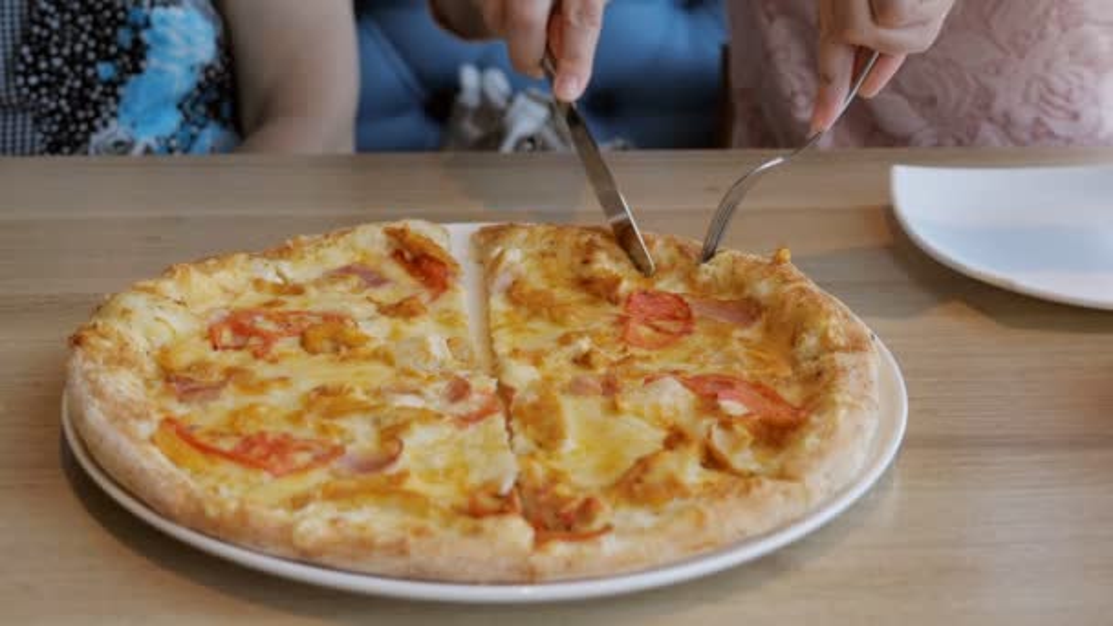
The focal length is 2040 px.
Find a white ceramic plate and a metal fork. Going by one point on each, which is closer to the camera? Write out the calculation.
White ceramic plate: pixel (531, 592), depth ≈ 68.1 cm
Metal fork: pixel (767, 167), depth ≈ 90.9 cm
Comparison: 68.1 < 90.9
Answer: white ceramic plate
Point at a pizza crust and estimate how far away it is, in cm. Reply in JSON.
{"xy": [495, 539], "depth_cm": 68.7}
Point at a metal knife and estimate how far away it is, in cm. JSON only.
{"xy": [603, 182], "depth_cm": 93.4}
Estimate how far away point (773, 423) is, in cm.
76.9
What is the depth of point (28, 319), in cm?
92.1
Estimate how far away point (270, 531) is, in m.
0.692
